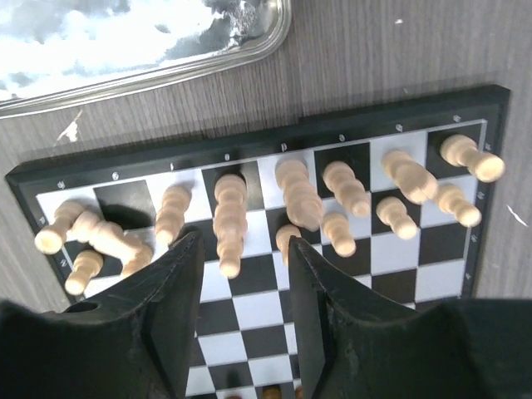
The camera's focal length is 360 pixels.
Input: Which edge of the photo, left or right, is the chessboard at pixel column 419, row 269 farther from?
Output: left
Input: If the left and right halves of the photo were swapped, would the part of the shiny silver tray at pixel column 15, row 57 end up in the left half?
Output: no
